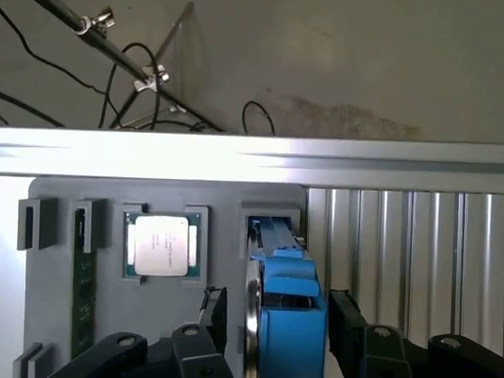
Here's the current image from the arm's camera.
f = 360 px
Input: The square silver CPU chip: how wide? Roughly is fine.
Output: 4 cm.
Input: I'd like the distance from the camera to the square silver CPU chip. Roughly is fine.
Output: 25 cm.
